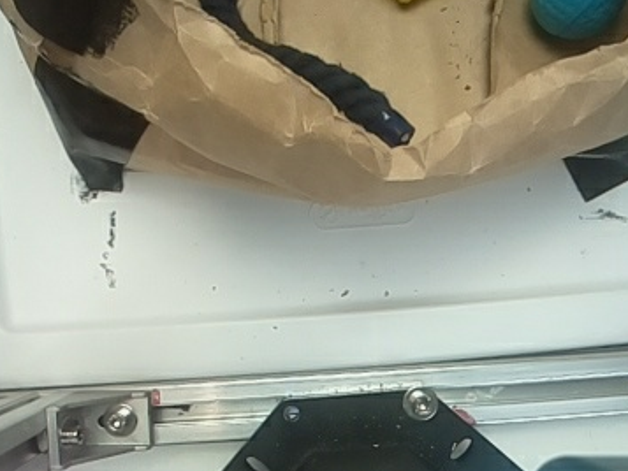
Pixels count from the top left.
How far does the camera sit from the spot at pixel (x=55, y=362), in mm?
300

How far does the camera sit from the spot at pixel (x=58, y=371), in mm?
299

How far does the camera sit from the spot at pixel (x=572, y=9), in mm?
274

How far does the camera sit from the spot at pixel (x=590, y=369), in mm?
295

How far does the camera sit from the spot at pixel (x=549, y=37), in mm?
296

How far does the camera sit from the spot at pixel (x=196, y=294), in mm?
303

